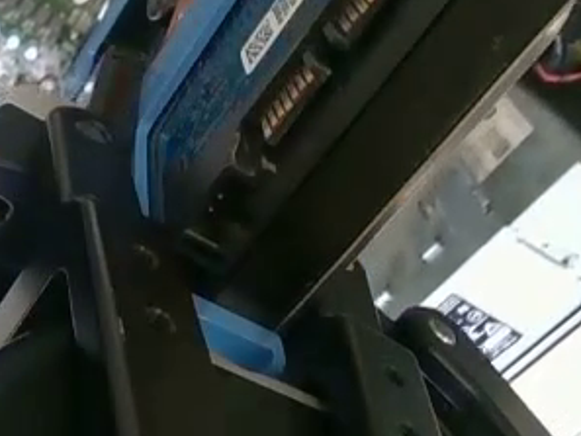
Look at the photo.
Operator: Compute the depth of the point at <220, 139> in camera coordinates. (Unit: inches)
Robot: 4.3 in, roughly.
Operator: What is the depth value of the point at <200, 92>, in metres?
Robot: Looks like 0.119 m.
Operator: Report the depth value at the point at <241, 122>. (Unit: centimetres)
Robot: It's about 10.5 cm away.
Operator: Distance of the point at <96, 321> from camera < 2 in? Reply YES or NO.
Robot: NO
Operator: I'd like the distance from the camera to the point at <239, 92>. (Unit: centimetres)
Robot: Somewhere near 10.8 cm.
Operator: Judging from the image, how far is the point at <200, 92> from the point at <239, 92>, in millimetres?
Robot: Straight line: 13 mm.
